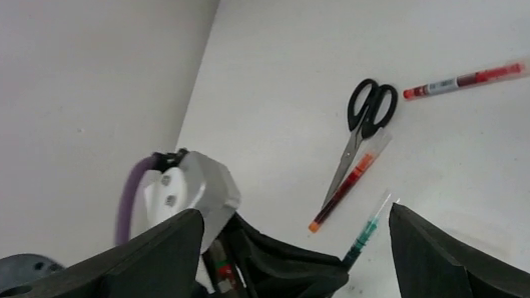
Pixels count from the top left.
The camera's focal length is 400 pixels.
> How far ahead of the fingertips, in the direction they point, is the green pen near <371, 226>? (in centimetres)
I'd say 12.3 centimetres.
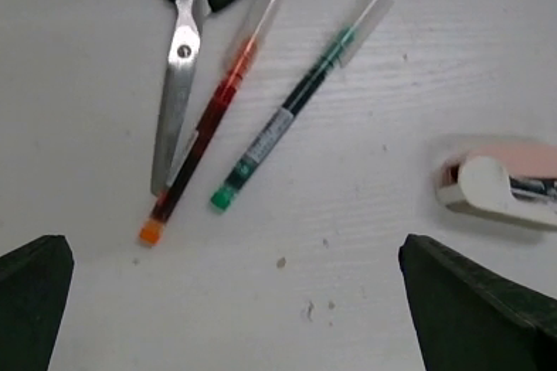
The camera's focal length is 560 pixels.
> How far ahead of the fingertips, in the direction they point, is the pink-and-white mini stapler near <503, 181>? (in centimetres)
I'd say 8.5 centimetres.
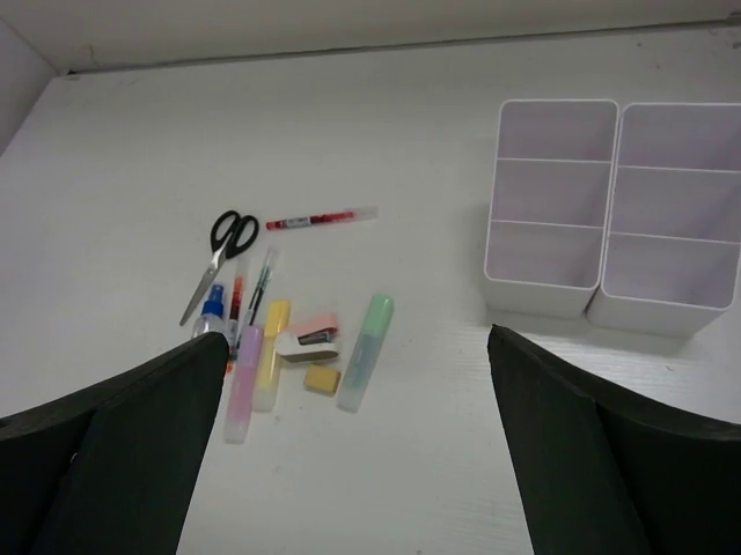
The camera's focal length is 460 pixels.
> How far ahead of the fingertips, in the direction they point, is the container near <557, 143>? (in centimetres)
I'd say 28.5 centimetres.
